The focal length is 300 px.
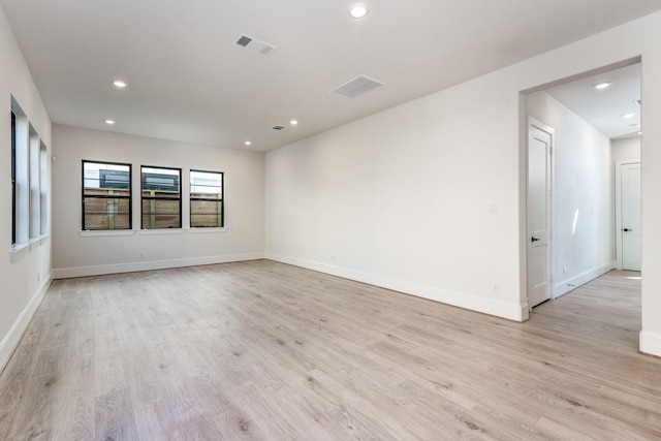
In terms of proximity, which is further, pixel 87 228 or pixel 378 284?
pixel 87 228

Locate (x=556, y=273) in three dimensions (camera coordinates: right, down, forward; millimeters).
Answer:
(3290, 768, 4438)

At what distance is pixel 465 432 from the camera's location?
5.49ft

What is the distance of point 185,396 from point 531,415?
7.12ft

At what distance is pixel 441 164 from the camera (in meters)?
4.17

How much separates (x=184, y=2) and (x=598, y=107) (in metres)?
5.73

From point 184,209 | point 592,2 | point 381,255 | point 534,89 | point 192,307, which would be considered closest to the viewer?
point 592,2

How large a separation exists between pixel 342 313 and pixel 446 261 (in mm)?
1585

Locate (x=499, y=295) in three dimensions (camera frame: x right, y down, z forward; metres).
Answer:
(1.99, 0.89, 3.59)

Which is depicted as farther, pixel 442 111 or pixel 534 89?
pixel 442 111

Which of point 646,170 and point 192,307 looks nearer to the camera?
point 646,170

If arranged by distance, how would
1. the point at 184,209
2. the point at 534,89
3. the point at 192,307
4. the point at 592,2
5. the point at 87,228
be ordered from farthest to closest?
the point at 184,209, the point at 87,228, the point at 192,307, the point at 534,89, the point at 592,2

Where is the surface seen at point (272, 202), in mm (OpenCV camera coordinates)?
(-1562, -470, 8148)

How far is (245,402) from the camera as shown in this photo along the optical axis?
6.41ft

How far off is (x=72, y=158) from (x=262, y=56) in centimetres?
504

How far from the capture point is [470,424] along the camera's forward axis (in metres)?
1.73

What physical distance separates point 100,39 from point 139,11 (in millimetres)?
752

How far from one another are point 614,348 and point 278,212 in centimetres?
661

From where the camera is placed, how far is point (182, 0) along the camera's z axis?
2395 millimetres

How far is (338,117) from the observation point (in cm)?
532

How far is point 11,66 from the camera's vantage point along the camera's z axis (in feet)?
9.04

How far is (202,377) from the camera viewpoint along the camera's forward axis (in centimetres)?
225

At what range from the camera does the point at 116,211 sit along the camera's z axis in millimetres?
6402
